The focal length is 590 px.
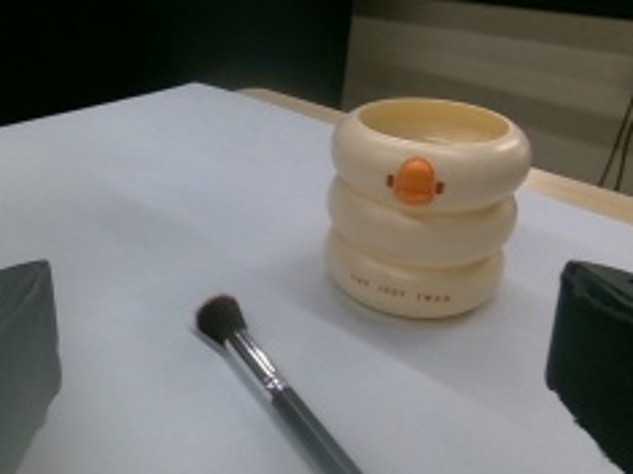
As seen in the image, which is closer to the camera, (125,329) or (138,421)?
(138,421)

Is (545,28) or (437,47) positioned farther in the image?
(437,47)

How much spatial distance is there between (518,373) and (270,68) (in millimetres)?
1105

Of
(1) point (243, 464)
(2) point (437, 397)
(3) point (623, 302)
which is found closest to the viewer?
(3) point (623, 302)

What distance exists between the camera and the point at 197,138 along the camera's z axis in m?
0.56

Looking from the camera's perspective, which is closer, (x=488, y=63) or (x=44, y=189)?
(x=44, y=189)

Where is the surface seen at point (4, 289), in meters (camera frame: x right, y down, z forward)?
(-0.042, 0.007, 0.075)

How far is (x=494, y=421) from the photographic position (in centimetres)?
26.6

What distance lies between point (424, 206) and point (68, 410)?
189 millimetres

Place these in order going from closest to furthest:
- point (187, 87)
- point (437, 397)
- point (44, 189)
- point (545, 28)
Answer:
point (437, 397)
point (44, 189)
point (187, 87)
point (545, 28)

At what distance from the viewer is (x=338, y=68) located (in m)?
1.50

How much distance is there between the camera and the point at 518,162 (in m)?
0.29

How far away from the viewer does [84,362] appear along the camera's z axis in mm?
279

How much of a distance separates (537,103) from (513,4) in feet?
1.43

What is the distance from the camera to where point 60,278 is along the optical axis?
1.124 feet

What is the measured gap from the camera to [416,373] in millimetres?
291

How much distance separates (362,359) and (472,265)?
77 mm

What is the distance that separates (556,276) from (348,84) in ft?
5.19

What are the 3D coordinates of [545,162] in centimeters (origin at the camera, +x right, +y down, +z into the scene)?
(58.9, -19.2, 159.4)

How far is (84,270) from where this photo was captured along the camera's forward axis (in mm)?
352

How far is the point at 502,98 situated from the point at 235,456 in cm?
153.3

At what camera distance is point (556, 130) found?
1550mm

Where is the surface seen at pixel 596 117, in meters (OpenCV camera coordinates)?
(0.665, -0.287, 1.483)
